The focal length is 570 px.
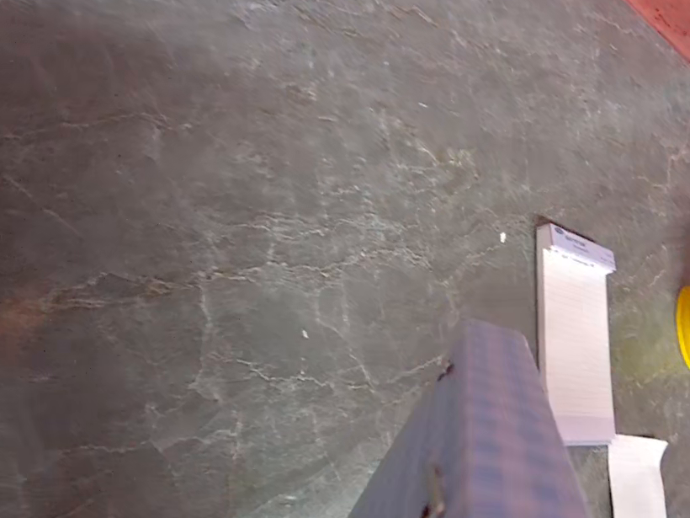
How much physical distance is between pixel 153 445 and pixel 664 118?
0.602m

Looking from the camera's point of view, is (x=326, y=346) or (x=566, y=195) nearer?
(x=326, y=346)

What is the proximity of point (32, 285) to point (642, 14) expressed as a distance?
2.283 feet

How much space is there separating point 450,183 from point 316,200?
0.102 meters

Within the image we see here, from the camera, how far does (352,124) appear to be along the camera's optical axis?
0.319 meters

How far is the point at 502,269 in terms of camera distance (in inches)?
14.78

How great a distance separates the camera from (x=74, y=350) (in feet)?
0.733

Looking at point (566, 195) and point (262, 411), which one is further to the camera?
point (566, 195)

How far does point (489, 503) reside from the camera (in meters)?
0.064

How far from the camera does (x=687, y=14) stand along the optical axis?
641 mm

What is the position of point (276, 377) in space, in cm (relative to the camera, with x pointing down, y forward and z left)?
(5.1, 26.4, 2.8)

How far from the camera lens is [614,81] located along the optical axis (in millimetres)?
532

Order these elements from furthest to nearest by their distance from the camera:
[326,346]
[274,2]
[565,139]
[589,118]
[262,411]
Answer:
[589,118] → [565,139] → [274,2] → [326,346] → [262,411]

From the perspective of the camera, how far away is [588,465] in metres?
0.393

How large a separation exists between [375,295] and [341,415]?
0.204 ft

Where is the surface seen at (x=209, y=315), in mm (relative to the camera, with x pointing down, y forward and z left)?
(23, 253, 53)

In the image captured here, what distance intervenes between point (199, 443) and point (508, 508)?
7.72 inches

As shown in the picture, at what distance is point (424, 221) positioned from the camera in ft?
1.109

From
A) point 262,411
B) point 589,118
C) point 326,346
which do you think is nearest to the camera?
point 262,411

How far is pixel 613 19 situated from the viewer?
0.551 meters

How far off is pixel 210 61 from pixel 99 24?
4.3 cm

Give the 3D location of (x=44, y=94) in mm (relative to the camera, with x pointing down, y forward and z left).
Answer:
(-54, 237, 103)

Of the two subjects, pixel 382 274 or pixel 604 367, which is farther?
pixel 604 367
